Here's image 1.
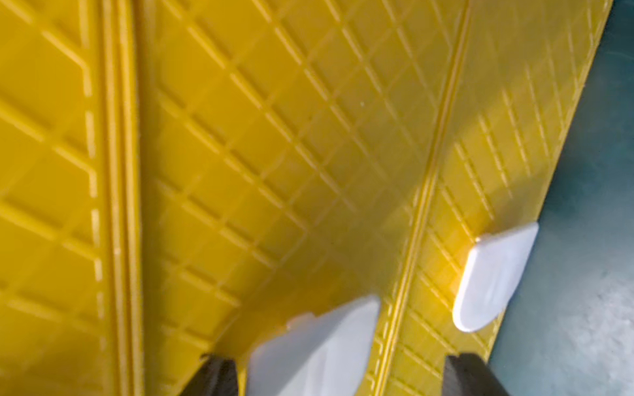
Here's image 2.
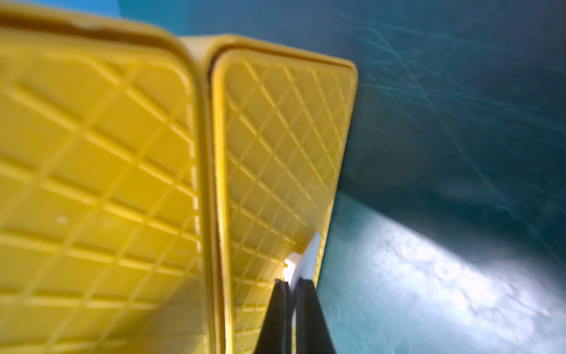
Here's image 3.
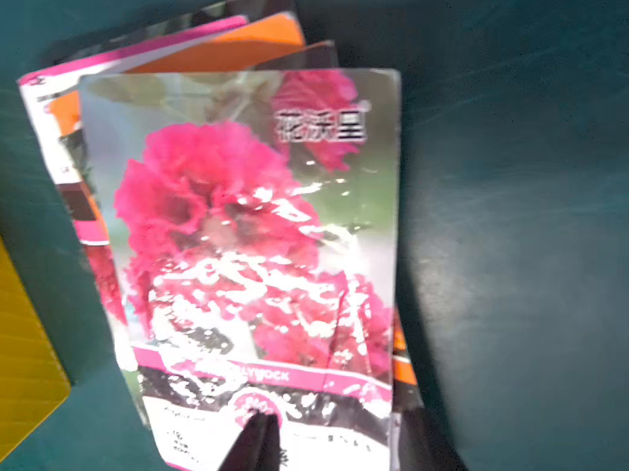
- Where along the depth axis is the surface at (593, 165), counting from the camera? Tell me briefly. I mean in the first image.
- Somewhere near 6.0 inches.
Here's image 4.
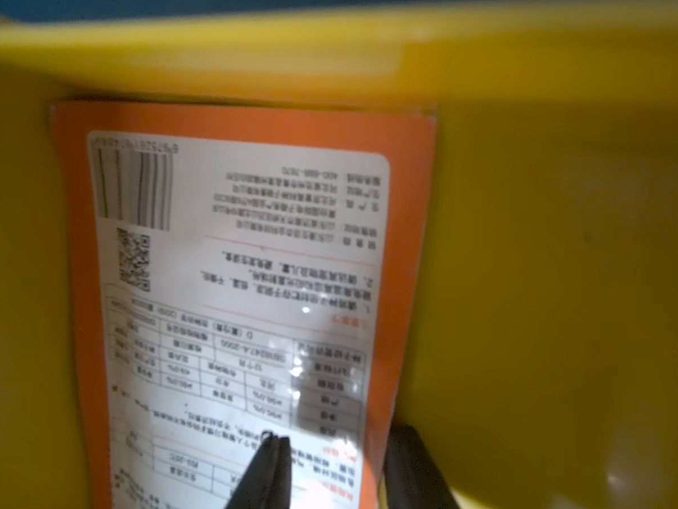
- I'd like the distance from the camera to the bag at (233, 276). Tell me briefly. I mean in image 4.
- 3.9 inches or so.
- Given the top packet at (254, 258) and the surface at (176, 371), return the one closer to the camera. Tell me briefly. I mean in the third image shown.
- The top packet at (254, 258) sits closer.
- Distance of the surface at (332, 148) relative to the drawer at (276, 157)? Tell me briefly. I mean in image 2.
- Somewhere around 1.4 inches.
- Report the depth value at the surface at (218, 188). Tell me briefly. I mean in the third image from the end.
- Roughly 2.5 inches.
